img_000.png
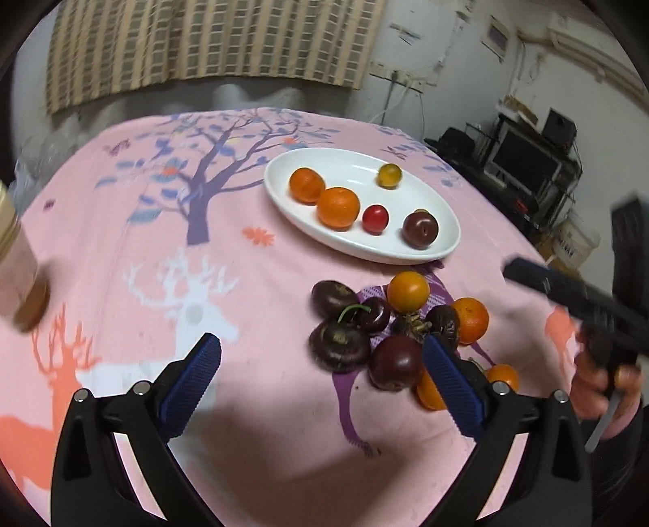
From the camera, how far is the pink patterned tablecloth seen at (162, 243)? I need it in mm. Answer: 202
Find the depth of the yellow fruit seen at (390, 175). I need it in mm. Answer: 349
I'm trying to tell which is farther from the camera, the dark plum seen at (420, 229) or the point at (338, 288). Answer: dark plum seen at (420, 229)
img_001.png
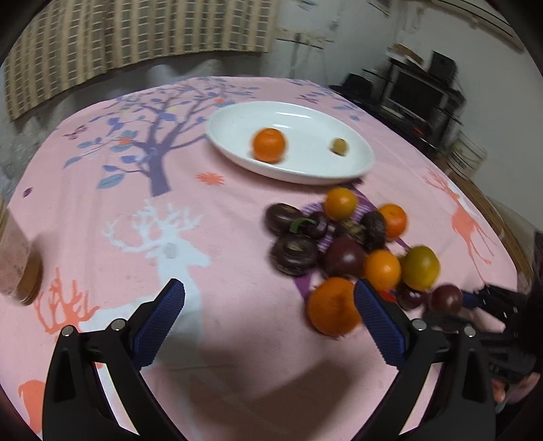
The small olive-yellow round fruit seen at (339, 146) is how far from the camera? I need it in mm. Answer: 292
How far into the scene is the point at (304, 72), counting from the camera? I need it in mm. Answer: 1028
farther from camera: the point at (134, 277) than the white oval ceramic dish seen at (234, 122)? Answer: No
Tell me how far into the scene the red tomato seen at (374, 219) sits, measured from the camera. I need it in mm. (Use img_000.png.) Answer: 255
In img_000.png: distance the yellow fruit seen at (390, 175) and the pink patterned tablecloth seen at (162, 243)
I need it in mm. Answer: 315
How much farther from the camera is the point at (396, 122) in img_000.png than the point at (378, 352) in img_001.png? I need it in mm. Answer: 972
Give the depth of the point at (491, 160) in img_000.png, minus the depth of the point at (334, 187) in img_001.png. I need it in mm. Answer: 951
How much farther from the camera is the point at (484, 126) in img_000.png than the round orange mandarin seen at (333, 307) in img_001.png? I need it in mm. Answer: 1023
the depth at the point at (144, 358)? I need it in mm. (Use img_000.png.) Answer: 131
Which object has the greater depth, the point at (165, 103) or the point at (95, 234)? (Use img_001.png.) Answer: point at (165, 103)
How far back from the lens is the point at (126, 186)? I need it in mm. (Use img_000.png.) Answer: 248
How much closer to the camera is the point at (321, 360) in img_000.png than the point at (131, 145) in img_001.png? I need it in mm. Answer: 111
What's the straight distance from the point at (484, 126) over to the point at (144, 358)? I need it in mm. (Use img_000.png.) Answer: 1821
